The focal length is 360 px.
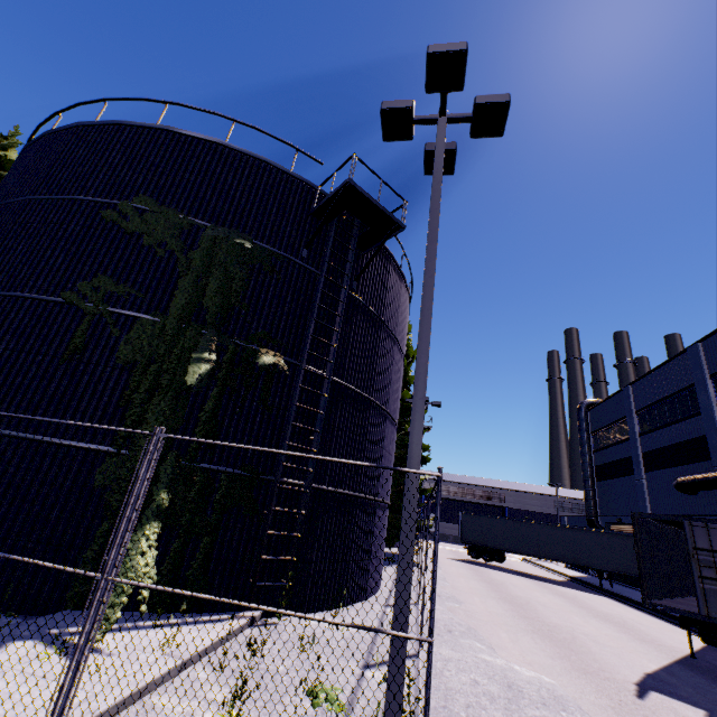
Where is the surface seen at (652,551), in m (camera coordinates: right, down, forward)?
(9.07, 5.96, 11.06)

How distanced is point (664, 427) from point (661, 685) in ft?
73.4

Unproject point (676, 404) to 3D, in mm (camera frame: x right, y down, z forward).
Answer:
(21526, 3151, 24297)

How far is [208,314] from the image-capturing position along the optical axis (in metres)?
9.05

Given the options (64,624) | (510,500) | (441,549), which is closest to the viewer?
(64,624)

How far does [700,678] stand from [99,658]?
1362 cm

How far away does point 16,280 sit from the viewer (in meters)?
8.71

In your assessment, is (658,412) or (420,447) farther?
(658,412)

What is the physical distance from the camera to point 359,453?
37.3 feet

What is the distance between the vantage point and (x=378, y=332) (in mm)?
13109

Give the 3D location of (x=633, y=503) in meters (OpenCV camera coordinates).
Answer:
(21.48, 11.33, 28.00)

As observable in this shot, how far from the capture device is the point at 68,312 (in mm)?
8359

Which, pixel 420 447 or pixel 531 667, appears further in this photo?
pixel 531 667

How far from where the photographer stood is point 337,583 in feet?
32.5

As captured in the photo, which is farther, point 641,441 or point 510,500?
point 510,500

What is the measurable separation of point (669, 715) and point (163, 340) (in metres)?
12.8

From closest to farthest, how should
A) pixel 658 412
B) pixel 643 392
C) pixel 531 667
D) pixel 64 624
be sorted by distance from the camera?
pixel 64 624
pixel 531 667
pixel 658 412
pixel 643 392

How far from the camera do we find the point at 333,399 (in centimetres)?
1073

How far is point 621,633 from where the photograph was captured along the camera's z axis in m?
12.6

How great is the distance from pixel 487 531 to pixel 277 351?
27.7 metres

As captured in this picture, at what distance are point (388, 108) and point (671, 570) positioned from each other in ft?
53.6

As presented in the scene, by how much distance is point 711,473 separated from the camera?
19000 millimetres

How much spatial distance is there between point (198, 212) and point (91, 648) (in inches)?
379
